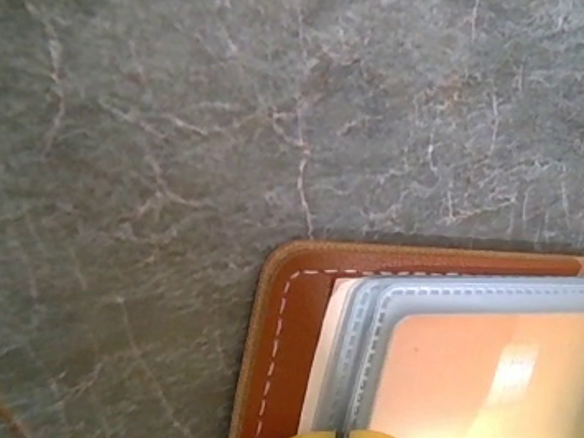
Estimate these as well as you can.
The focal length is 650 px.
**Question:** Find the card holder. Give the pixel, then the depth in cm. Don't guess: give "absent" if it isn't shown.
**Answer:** x=262, y=372, 8.7 cm

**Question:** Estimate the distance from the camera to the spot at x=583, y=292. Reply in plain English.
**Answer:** Measured from the camera, the spot at x=583, y=292 is 10.4 cm away.

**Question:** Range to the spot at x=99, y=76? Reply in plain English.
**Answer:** In camera coordinates, the spot at x=99, y=76 has a depth of 6.7 cm.

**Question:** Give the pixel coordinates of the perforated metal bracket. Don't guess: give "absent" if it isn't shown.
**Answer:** absent

